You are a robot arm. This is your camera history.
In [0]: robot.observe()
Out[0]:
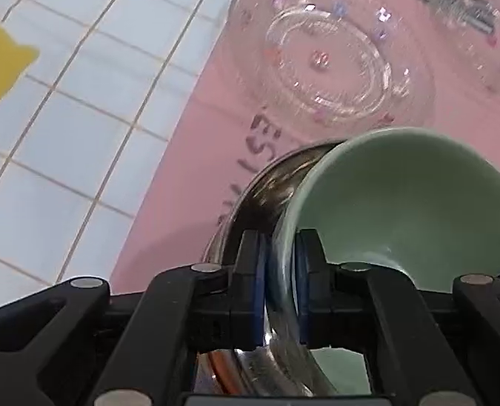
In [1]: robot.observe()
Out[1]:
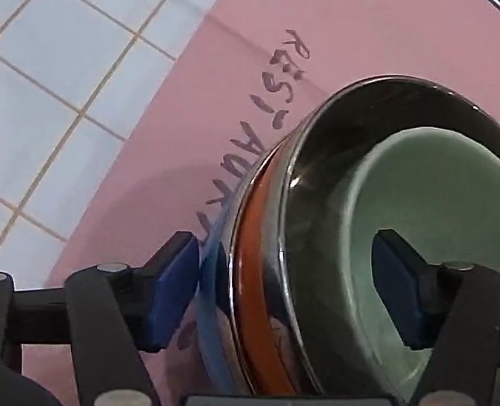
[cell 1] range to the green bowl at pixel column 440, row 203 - 7.0 inches
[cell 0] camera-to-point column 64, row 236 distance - 9.6 inches
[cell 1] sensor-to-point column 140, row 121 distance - 8.5 inches
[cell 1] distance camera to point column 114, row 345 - 3.1 inches
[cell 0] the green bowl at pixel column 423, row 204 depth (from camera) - 7.0 inches
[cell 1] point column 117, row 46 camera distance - 8.7 inches
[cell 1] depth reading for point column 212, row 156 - 8.9 inches
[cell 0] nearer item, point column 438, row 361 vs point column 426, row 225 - Point column 438, row 361
